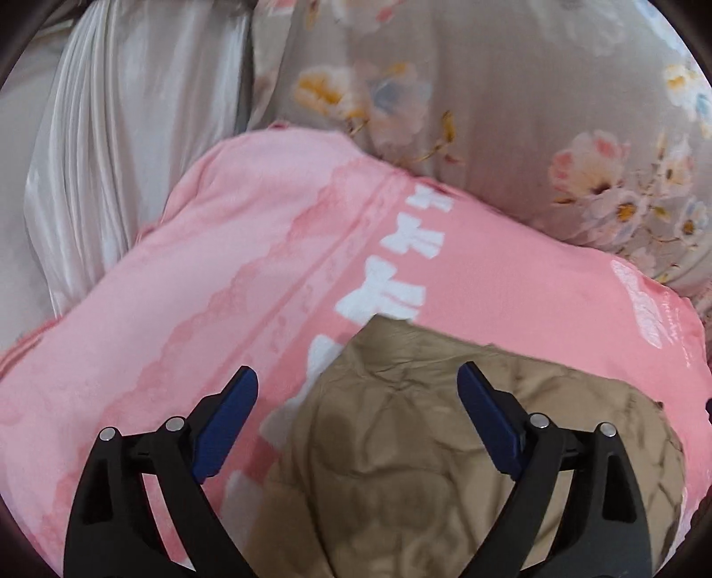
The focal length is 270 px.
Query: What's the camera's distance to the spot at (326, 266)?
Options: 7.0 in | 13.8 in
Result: 13.8 in
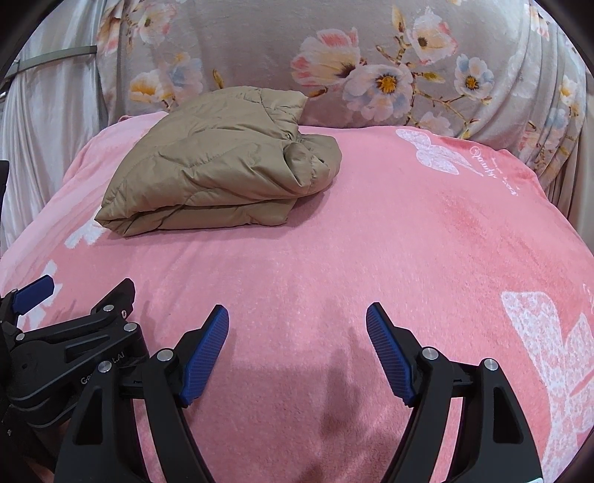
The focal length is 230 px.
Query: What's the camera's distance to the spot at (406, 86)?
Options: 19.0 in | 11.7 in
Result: 19.0 in
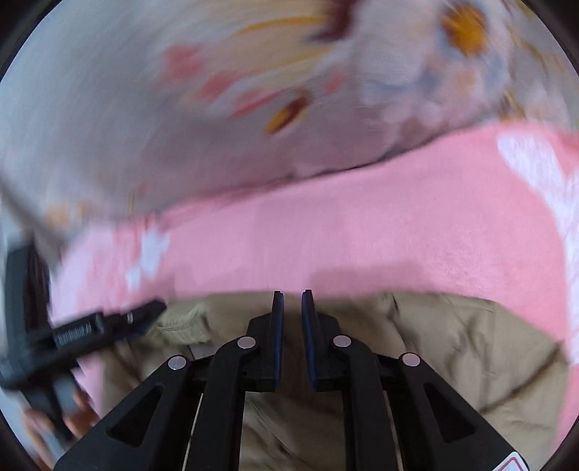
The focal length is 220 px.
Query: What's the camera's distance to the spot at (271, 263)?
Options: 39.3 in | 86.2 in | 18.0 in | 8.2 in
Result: 8.2 in
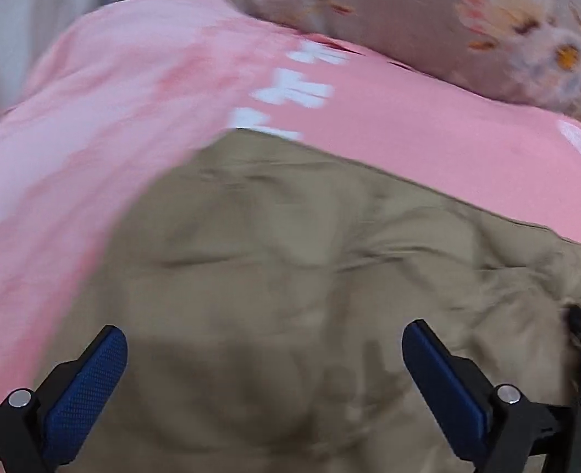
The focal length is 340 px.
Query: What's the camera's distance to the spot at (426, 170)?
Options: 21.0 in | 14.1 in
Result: 14.1 in
